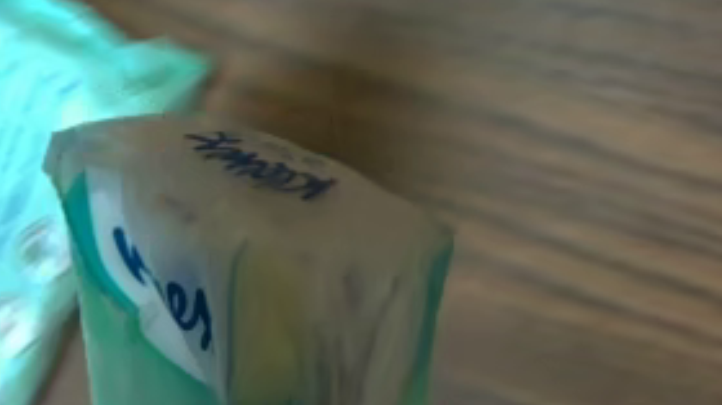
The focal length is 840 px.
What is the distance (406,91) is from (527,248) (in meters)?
0.044

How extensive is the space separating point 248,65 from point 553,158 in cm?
7.0

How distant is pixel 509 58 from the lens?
18.3 cm

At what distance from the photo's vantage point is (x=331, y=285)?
3.05 inches

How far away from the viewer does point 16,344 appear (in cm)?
17.1

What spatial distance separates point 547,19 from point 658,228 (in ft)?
0.171

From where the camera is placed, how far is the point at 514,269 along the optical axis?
0.623ft

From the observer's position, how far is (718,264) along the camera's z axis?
0.188 meters

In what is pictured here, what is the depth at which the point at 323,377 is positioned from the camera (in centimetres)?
8.0

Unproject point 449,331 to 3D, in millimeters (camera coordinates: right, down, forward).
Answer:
(20, 29, 192)

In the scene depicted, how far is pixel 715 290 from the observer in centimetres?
18.9

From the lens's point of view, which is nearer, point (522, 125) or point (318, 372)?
point (318, 372)

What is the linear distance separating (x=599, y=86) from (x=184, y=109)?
0.292 feet

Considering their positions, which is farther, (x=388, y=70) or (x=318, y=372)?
(x=388, y=70)

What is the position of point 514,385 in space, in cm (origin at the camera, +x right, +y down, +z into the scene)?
(3.5, 4.2, 19.4)

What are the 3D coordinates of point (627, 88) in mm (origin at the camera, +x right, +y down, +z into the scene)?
(58, -25, 183)

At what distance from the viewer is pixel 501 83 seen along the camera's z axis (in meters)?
0.184

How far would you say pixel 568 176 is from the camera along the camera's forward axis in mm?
186
